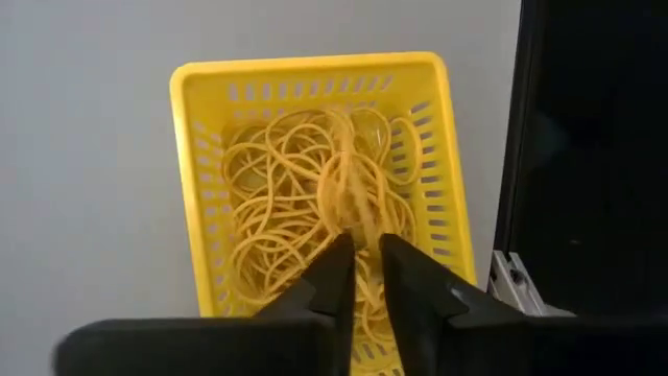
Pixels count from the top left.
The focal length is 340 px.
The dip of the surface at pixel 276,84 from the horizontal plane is 73 degrees.
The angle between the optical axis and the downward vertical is 14 degrees.
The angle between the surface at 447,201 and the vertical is 7 degrees.
